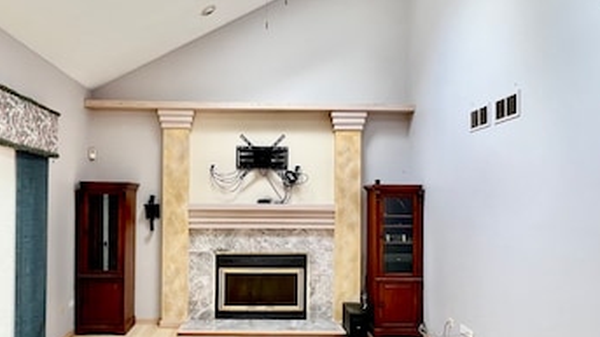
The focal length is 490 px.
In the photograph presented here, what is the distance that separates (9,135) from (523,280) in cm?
375

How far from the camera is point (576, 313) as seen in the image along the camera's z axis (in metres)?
2.83

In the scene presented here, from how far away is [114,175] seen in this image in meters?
5.64

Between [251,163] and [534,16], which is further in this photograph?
[251,163]

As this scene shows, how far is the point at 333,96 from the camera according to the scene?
599cm

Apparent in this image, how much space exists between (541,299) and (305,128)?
3.39 metres

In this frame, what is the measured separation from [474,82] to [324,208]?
7.31 ft

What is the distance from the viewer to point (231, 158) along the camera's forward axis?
5808 millimetres

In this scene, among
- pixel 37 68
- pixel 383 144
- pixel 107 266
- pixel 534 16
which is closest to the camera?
pixel 534 16

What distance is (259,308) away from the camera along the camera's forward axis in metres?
5.71

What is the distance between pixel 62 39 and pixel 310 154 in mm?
2957

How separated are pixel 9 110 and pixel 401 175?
4215 mm

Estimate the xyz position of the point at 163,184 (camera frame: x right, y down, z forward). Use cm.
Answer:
(-160, 19, 558)

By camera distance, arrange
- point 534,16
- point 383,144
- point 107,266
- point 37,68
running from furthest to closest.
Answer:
1. point 383,144
2. point 107,266
3. point 37,68
4. point 534,16

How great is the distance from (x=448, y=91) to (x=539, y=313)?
2361 millimetres

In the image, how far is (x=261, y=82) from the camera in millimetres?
5886

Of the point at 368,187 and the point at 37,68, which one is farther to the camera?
the point at 368,187

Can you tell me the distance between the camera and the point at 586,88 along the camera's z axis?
2.84 meters

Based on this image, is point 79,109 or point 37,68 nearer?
point 37,68

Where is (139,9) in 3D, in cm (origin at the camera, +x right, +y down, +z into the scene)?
(-144, -140, 433)

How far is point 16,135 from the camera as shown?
11.6 ft

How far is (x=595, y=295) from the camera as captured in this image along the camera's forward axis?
106 inches

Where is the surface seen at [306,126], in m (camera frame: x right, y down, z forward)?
(0.06, -0.49, 5.93)
